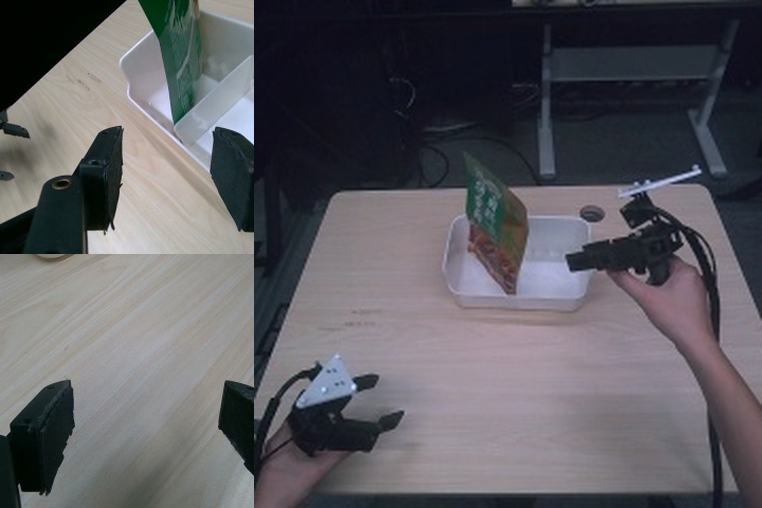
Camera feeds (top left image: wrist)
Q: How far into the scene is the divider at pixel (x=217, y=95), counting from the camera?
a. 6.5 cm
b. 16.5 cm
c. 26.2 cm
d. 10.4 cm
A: c
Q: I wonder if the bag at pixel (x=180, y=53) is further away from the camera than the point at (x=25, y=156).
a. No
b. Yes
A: a
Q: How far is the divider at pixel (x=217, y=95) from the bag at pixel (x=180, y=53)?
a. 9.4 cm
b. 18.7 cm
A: a
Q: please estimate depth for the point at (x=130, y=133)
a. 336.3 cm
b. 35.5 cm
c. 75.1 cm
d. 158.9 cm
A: b
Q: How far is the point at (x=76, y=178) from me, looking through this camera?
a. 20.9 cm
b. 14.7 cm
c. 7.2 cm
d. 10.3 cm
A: c
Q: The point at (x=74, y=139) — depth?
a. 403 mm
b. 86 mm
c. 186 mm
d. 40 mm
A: a
